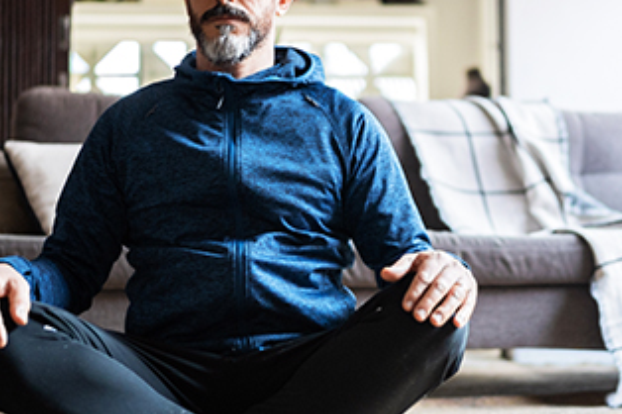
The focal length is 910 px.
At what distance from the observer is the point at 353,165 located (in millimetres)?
1486

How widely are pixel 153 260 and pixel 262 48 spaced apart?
1.30 ft

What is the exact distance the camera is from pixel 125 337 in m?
1.43

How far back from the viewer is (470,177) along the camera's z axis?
2.89 meters

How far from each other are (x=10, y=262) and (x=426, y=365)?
597 mm

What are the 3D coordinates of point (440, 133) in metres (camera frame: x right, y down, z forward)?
(0.43, -0.24, 2.96)

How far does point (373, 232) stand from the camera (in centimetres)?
144

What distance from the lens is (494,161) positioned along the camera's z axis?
2.94 metres

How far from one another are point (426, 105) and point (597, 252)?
3.04ft

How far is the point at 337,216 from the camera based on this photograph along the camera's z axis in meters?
1.49

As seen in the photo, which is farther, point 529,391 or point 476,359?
point 476,359

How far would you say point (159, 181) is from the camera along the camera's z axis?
147 centimetres

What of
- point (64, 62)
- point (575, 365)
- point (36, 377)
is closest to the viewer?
point (36, 377)

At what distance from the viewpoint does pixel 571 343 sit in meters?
2.37

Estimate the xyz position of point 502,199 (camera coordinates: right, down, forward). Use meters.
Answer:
(0.61, -0.03, 2.87)

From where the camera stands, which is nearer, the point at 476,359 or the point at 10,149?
the point at 10,149

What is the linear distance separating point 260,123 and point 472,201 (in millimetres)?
1477

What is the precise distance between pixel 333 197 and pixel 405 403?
0.36m

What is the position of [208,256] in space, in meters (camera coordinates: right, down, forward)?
(-0.16, 0.08, 1.41)

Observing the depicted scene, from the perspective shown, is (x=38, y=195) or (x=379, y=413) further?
(x=38, y=195)

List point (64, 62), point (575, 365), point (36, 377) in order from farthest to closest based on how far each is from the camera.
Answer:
1. point (64, 62)
2. point (575, 365)
3. point (36, 377)

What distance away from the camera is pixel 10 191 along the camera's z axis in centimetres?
266

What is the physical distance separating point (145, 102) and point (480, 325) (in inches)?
46.2
